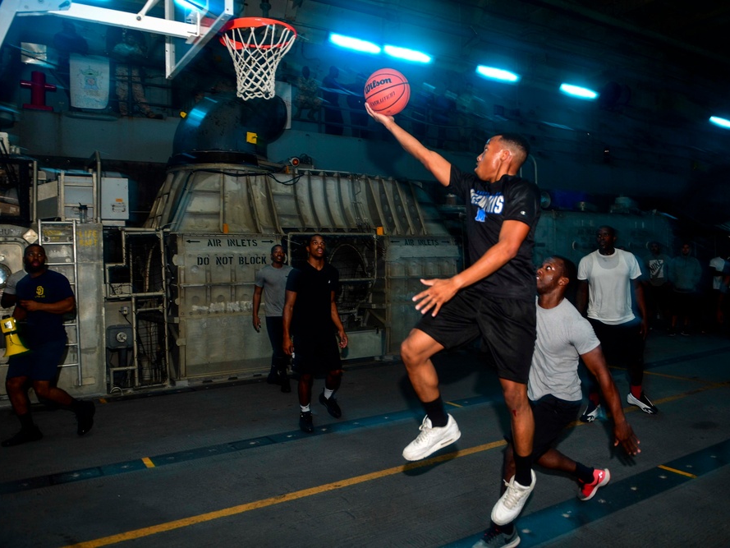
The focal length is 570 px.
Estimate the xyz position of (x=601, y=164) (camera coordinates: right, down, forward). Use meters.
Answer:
(9.08, -4.19, 21.64)

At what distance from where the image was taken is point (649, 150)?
23049 mm

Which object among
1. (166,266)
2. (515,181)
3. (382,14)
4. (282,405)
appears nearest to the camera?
(515,181)

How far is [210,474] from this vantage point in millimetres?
5162

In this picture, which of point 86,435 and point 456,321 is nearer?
point 456,321

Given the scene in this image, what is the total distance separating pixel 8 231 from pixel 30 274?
1884mm

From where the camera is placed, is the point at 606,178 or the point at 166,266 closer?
the point at 166,266

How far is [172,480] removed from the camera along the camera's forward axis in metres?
5.04

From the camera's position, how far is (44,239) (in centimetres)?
779

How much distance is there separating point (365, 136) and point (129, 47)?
693 cm

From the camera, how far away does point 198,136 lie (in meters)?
9.82

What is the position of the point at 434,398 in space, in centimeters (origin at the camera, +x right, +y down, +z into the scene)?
(46, 82, 373)

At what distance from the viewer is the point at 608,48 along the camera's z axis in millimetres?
18370

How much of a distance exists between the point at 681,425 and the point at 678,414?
1.63ft

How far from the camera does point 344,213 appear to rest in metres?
10.9

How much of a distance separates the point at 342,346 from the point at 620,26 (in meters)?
14.3

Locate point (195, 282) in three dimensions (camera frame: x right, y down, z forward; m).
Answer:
(-2.61, 0.13, 8.70)

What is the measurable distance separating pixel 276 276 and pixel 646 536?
5.81m

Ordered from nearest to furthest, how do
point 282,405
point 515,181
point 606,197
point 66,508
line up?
point 515,181
point 66,508
point 282,405
point 606,197

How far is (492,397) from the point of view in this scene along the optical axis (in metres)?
7.80

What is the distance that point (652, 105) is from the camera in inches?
892

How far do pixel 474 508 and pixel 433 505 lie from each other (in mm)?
318
